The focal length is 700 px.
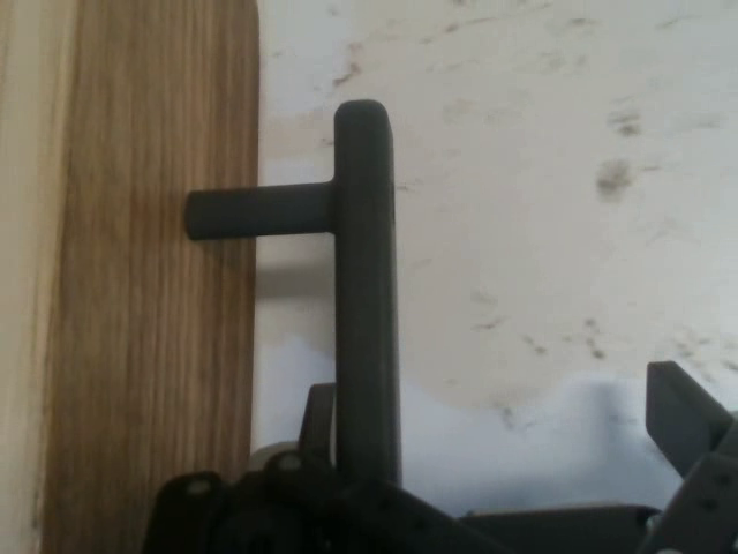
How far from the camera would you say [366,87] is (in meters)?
0.25

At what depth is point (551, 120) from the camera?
234mm

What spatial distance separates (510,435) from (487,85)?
0.12 m

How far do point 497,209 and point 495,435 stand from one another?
0.240 ft

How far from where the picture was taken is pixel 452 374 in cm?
22.3

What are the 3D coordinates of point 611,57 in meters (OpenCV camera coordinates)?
(0.080, -0.073, 0.234)

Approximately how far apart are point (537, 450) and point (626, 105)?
0.377 feet

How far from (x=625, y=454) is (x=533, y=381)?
0.03 metres

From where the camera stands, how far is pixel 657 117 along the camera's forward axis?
227mm

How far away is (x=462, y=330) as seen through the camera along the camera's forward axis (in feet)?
0.74

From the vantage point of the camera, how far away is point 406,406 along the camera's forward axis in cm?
22.4

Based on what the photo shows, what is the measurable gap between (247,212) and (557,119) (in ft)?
0.39

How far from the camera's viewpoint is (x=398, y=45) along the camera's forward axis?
0.25 meters

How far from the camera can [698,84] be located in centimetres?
22.6

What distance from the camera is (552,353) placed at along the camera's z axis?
218mm

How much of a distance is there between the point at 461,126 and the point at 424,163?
0.02 metres

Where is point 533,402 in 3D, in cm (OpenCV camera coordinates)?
(5.1, 3.9, 21.7)

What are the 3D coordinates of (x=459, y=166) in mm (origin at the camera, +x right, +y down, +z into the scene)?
(30, -37, 237)
